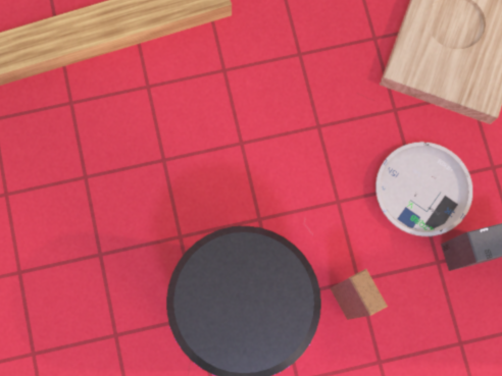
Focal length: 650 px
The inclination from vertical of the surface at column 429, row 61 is 90 deg.
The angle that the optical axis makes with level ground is 77 deg.
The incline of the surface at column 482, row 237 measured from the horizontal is 0 deg.
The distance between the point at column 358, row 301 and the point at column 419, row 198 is 10.7 centimeters.
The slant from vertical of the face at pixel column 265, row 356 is 90 deg.
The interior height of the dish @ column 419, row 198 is 0.7 centimeters.
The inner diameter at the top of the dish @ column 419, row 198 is 5.7 centimeters.
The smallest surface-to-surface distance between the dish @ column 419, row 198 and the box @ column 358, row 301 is 4.7 centimeters.
